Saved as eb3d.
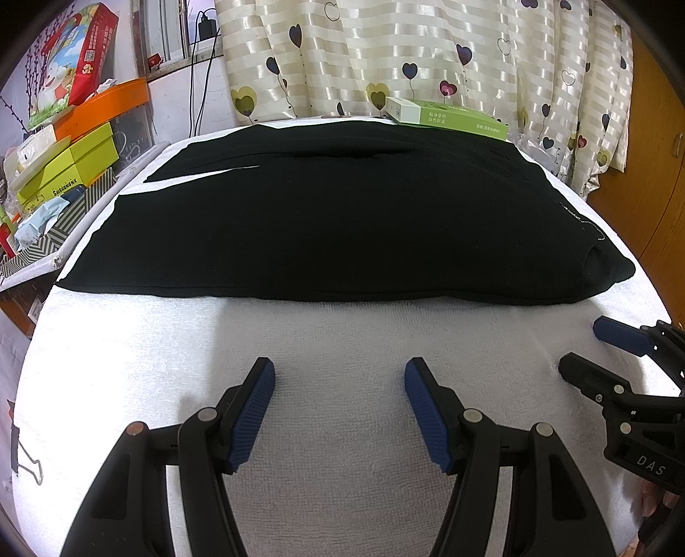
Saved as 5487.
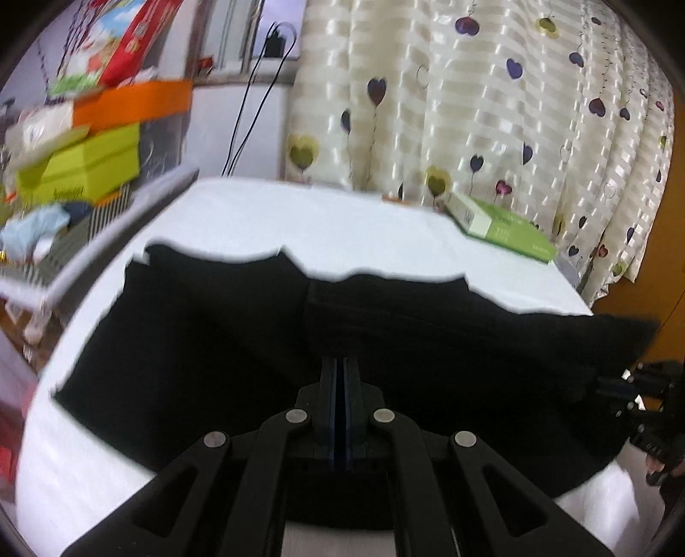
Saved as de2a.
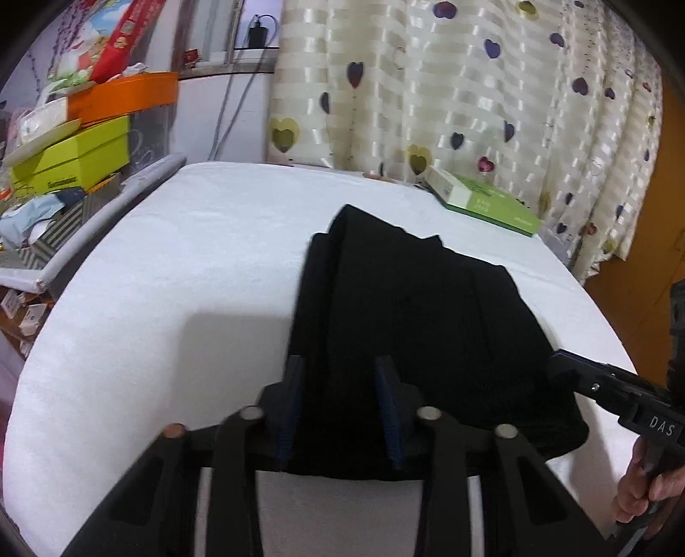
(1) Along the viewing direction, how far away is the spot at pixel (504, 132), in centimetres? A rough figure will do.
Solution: 47 cm
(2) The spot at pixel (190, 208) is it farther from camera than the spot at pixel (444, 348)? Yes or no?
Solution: yes
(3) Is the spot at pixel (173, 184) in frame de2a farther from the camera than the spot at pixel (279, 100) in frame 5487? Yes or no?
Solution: no
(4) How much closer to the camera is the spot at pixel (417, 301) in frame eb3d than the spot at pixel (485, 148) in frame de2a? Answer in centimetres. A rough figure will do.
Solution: 35 cm
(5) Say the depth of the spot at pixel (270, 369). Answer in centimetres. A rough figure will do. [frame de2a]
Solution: 15 cm
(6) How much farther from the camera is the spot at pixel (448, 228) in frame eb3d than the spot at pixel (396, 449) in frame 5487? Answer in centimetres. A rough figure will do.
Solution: 11 cm
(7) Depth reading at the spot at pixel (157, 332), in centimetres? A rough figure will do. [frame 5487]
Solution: 15 cm
